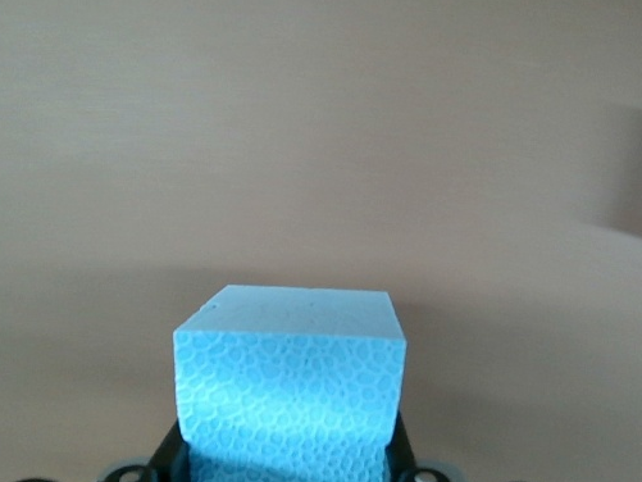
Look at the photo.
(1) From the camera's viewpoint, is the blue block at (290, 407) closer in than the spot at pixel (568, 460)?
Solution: yes
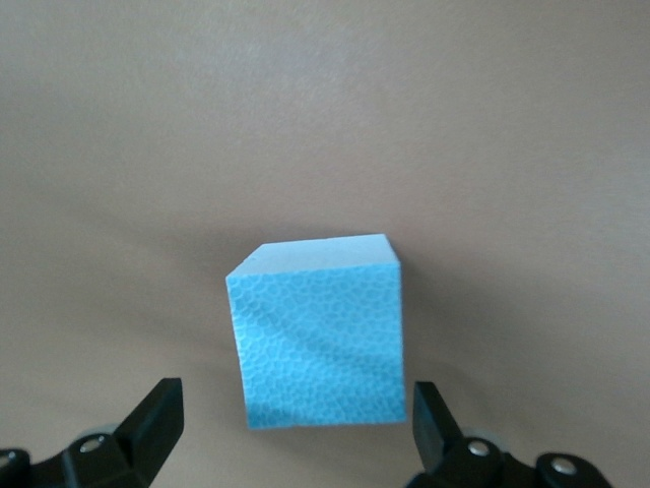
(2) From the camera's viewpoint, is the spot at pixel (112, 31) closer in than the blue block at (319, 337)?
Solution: no
